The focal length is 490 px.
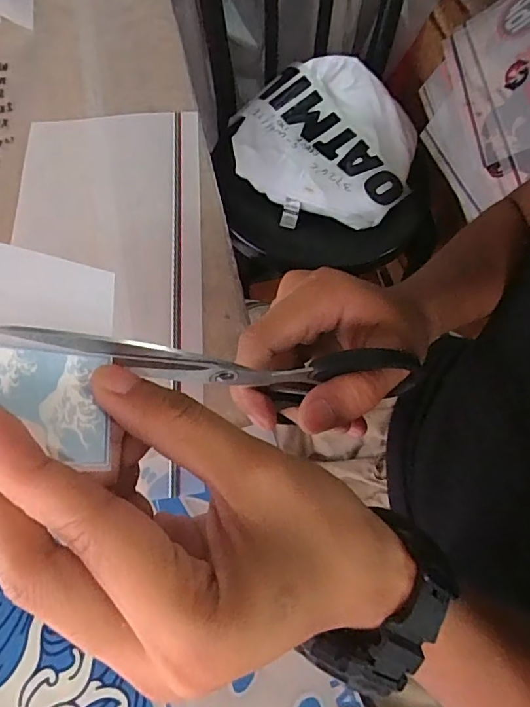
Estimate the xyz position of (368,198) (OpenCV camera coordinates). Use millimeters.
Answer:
(167, -249, 782)

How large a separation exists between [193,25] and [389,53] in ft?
1.199

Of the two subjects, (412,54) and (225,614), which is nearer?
(225,614)

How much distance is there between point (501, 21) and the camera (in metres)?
0.717

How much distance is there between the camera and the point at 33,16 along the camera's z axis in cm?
44.2

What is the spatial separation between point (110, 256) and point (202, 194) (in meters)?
0.087

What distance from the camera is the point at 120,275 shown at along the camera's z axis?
1.085 ft

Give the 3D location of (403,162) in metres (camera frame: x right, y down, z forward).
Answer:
(0.240, -0.331, 0.844)

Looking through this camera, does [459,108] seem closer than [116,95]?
No

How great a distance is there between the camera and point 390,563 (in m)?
0.175

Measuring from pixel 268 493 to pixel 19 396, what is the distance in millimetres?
80

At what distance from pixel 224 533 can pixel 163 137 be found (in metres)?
0.337

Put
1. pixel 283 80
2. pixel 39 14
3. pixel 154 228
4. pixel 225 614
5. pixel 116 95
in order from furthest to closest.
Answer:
pixel 283 80 → pixel 39 14 → pixel 116 95 → pixel 154 228 → pixel 225 614

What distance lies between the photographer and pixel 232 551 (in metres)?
0.138

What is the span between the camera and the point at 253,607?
129 millimetres

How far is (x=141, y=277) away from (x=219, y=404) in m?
0.106

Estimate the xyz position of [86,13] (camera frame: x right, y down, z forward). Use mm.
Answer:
(-169, -321, 458)

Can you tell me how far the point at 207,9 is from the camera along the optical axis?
745mm

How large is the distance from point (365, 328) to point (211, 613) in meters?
0.146

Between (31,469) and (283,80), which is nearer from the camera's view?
(31,469)

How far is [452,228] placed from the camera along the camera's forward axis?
89.5 centimetres

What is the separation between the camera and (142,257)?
1.102 ft

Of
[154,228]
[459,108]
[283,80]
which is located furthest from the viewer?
[283,80]
